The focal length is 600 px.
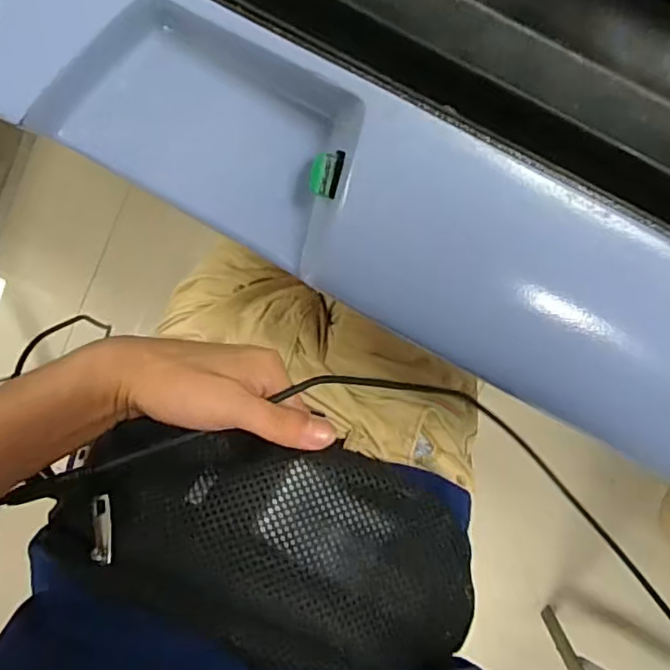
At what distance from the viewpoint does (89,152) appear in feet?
0.816

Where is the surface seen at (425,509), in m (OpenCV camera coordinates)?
(0.052, 0.101, 0.357)

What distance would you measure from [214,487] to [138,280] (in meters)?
0.932

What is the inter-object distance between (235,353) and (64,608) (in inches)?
7.04

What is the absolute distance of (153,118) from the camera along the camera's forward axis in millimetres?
252

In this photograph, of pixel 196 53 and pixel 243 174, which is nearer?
pixel 196 53

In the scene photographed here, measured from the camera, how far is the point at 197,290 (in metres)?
0.506

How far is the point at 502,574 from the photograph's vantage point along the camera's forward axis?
4.323ft

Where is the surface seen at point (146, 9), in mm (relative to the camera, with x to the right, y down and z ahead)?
(-75, -130, 227)

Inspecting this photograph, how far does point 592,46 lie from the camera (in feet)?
0.771

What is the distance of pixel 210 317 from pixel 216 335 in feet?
0.051

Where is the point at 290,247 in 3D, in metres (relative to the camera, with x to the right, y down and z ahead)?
(-0.021, -0.041, 0.276)

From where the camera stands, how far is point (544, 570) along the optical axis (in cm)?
130.1

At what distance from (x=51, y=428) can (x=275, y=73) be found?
216 millimetres

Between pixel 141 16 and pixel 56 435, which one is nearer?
pixel 141 16

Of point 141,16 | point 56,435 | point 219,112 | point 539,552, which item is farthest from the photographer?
point 539,552

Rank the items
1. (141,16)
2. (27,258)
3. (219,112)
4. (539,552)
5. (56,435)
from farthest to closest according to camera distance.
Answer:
(539,552) > (27,258) > (56,435) > (219,112) > (141,16)

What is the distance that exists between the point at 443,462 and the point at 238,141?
0.286 metres

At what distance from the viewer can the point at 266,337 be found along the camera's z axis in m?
0.452

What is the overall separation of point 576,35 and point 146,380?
0.258 metres

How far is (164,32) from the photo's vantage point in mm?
235

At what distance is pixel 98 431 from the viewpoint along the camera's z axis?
1.088 feet

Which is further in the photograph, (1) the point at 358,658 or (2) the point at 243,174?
(1) the point at 358,658
